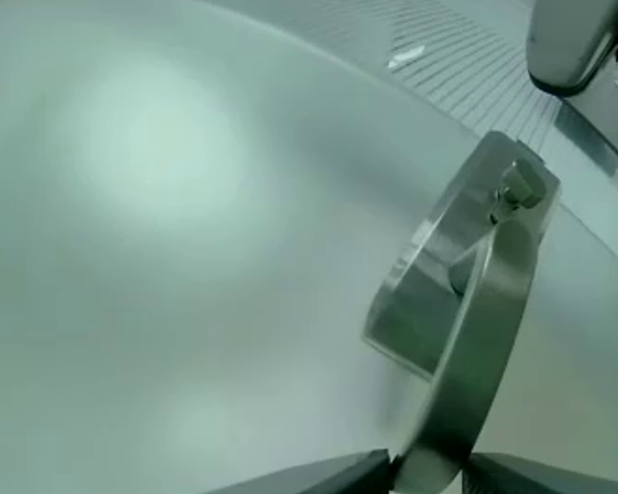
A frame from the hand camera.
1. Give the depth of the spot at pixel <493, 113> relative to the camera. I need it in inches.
15.4
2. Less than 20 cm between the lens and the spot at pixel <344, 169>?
no
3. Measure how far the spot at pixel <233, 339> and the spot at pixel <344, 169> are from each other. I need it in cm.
20.2
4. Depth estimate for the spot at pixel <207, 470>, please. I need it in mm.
175
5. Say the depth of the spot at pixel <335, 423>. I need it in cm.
19.1
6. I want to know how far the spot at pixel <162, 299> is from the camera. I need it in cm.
23.8
